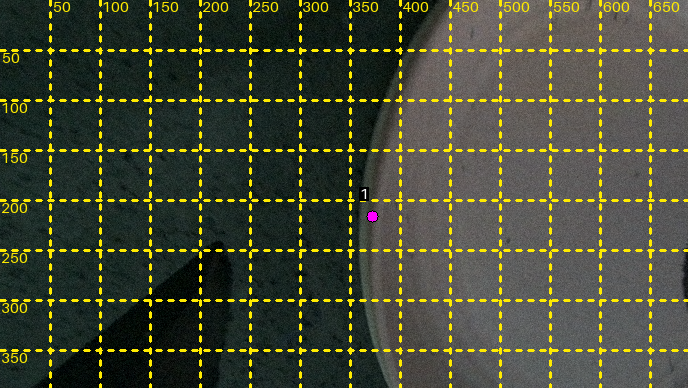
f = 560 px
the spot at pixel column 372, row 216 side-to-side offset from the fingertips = left: 17 millimeters
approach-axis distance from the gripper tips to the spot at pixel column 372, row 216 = 46 millimeters
